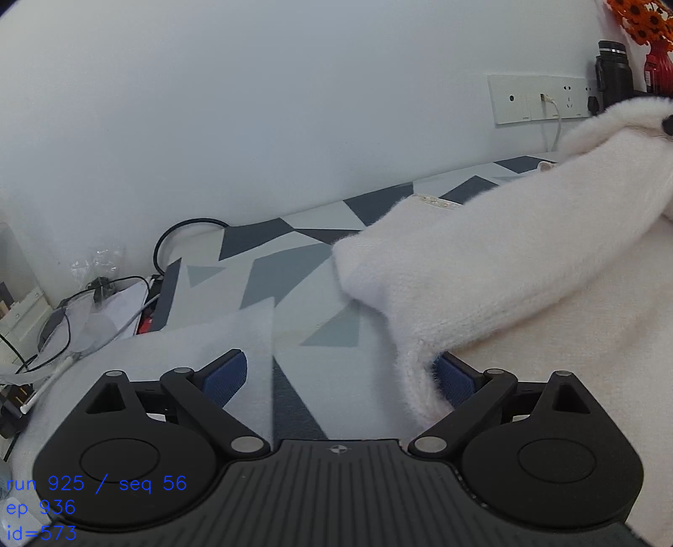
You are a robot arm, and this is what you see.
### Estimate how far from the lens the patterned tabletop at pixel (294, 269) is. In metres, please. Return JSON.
{"result_m": 0.319}

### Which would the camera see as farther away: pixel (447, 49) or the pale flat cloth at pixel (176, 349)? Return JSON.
{"result": "pixel (447, 49)"}

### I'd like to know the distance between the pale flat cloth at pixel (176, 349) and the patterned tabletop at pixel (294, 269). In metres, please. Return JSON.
{"result_m": 0.142}

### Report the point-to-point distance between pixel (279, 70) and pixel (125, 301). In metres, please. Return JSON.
{"result_m": 0.396}

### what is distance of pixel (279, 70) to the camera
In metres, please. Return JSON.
{"result_m": 0.353}

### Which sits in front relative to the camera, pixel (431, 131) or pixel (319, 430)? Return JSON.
{"result": "pixel (319, 430)"}

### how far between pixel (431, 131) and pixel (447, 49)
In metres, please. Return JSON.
{"result_m": 0.144}

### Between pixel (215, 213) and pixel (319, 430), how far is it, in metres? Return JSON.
{"result_m": 0.373}

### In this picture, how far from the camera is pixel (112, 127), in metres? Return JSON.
{"result_m": 0.334}

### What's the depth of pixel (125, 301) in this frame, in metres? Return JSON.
{"result_m": 0.386}

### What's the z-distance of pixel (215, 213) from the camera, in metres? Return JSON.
{"result_m": 0.437}

